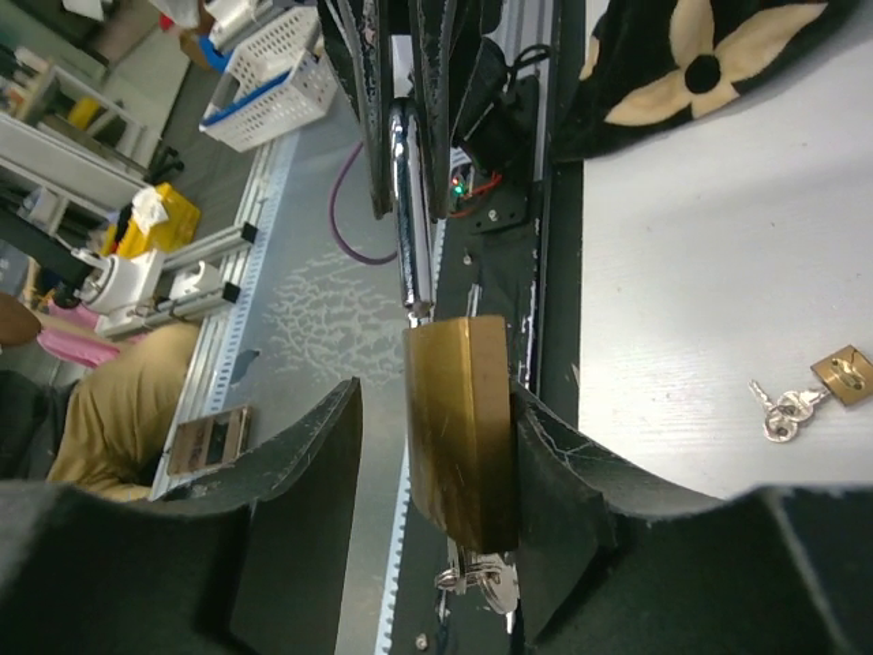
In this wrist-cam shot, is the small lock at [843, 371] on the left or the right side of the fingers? right
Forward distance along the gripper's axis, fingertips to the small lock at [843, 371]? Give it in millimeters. 101 millimeters
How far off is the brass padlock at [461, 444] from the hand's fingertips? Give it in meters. 0.034 meters
